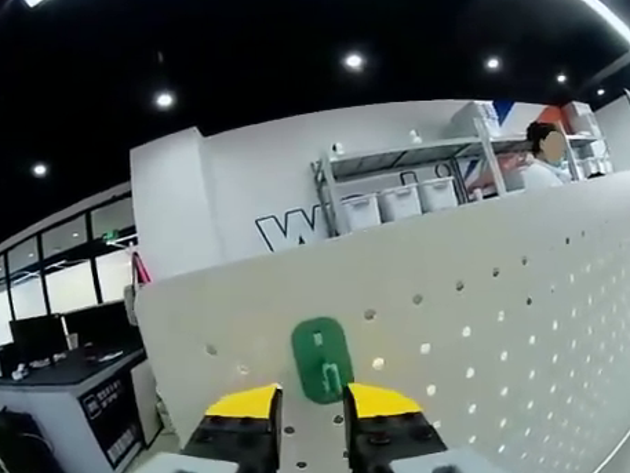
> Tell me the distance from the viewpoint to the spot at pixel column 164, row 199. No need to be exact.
The depth of the spot at pixel column 164, row 199 is 2.3 metres.
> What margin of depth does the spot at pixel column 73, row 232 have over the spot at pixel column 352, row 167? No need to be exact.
The extra depth of the spot at pixel column 73, row 232 over the spot at pixel column 352, row 167 is 0.5 metres.
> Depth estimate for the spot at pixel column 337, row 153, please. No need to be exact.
The spot at pixel column 337, row 153 lies at roughly 2.1 metres from the camera.
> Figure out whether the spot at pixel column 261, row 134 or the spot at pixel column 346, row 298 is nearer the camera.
From the camera's viewpoint, the closer of the spot at pixel column 346, row 298 and the spot at pixel column 261, row 134 is the spot at pixel column 346, row 298.
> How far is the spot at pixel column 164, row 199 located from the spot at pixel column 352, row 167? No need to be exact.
The spot at pixel column 352, row 167 lies at a distance from the spot at pixel column 164, row 199 of about 1.6 metres.
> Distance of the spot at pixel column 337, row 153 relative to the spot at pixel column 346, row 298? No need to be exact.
Measured in 3D, the distance from the spot at pixel column 346, row 298 to the spot at pixel column 337, row 153 is 2.0 metres.
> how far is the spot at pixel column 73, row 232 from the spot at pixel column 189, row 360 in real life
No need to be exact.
Taking depth into account, the spot at pixel column 189, row 360 and the spot at pixel column 73, row 232 are 4.1 metres apart.
